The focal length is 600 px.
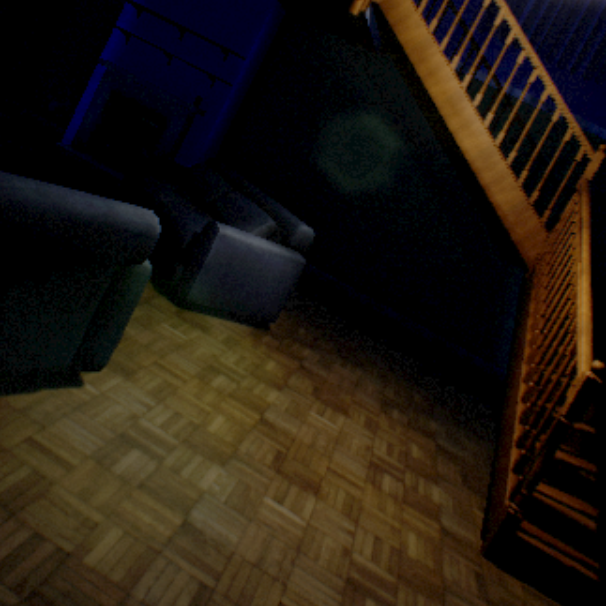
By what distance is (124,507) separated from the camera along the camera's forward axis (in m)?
2.64

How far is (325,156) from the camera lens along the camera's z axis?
332 inches

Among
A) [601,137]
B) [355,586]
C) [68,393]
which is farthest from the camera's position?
[601,137]

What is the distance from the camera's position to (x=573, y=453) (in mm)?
4584

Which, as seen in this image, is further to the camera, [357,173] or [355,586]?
[357,173]

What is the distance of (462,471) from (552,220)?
451 centimetres

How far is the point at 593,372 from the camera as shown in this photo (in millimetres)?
3496

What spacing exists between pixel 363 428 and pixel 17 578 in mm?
2835

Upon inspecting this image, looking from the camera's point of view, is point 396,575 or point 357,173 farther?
point 357,173

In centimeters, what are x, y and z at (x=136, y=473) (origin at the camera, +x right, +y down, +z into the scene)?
(-75, 73, 287)

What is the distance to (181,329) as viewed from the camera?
4595 mm

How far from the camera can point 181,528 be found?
8.88ft

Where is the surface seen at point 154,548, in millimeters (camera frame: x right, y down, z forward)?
(-576, 923, 2528)

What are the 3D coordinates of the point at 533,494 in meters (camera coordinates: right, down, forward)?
(1.45, 1.16, 4.02)

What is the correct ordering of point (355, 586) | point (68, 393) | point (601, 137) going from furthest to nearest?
point (601, 137)
point (68, 393)
point (355, 586)

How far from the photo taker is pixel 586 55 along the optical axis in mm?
7298

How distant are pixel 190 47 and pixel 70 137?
2224 millimetres

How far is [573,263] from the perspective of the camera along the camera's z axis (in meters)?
4.79

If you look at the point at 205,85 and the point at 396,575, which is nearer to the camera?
the point at 396,575

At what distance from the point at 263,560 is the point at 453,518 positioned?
1.68 meters

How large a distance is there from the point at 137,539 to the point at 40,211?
1350mm

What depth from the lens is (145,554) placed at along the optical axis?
8.13 ft

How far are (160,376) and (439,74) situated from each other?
4.18m
